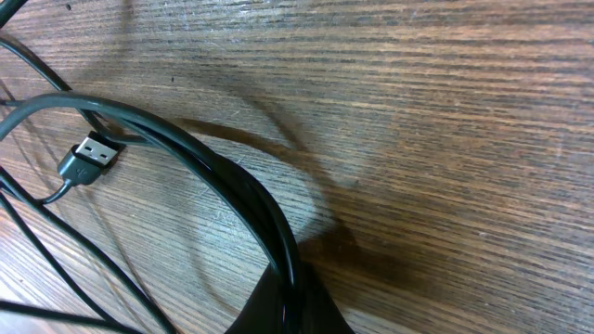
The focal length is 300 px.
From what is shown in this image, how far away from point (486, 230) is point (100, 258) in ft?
0.586

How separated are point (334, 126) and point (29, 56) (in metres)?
0.147

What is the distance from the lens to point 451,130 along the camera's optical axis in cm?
6.4

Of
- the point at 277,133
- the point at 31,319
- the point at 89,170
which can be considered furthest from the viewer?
the point at 31,319

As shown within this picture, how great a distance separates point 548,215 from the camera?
0.060 m

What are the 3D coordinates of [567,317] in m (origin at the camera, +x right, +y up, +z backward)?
(0.059, -0.033, -0.064)

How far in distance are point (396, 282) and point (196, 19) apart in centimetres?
9.3

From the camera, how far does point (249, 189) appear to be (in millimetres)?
84

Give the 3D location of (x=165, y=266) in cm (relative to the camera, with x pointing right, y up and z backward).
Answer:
(-5.9, -4.6, -13.7)

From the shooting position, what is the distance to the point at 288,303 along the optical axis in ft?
0.259

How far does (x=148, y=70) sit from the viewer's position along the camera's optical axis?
0.102 m

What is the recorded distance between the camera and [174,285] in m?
0.139

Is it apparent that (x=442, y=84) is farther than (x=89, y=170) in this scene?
No

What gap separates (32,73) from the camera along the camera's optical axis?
14.0cm

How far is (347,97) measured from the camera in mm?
72

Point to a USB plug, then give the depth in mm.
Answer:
(94, 150), 120 mm

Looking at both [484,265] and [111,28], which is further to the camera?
[111,28]
